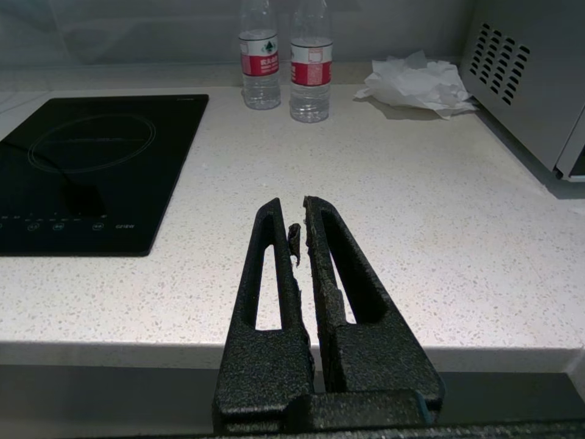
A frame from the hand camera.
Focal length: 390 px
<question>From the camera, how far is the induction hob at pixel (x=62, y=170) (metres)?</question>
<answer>0.497 metres</answer>
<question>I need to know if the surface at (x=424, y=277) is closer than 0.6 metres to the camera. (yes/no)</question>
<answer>Yes</answer>
